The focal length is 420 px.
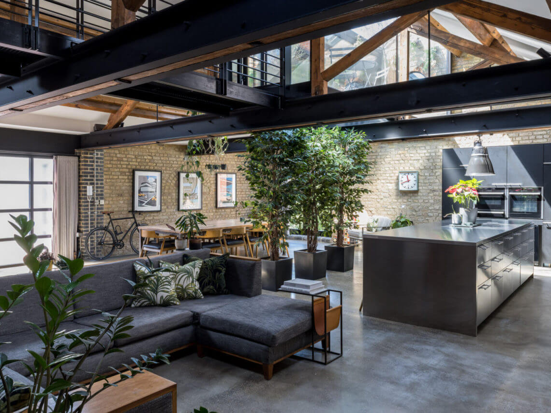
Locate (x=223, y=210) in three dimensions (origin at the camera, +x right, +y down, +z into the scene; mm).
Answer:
(-1632, 129, 13089)

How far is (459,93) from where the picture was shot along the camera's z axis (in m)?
4.02

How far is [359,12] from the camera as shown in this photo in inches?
82.1

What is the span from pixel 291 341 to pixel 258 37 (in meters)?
2.43

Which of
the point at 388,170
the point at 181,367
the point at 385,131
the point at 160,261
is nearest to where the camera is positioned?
the point at 181,367

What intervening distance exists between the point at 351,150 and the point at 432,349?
4.38 metres

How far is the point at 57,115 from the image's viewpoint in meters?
8.37

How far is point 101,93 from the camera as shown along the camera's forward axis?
3.77 m

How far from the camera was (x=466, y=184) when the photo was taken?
245 inches

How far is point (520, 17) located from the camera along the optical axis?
3899 mm

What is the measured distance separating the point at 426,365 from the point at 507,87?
2580 mm

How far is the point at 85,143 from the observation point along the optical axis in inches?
356

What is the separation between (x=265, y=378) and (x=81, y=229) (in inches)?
292

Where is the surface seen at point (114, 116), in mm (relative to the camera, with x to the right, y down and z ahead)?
(-3145, -1751, 8178)

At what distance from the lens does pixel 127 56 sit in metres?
3.02

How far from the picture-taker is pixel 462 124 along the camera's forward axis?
662 cm

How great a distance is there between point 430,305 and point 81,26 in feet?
14.7

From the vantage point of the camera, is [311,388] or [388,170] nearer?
[311,388]

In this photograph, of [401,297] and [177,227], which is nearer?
[401,297]

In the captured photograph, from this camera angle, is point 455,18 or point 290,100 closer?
point 290,100

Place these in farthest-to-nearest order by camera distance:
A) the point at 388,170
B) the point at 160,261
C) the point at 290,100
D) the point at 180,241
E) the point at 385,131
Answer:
the point at 388,170, the point at 385,131, the point at 180,241, the point at 290,100, the point at 160,261

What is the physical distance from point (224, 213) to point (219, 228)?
5.02 metres

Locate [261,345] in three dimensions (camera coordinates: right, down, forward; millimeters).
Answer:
(-113, 1117, 3381)
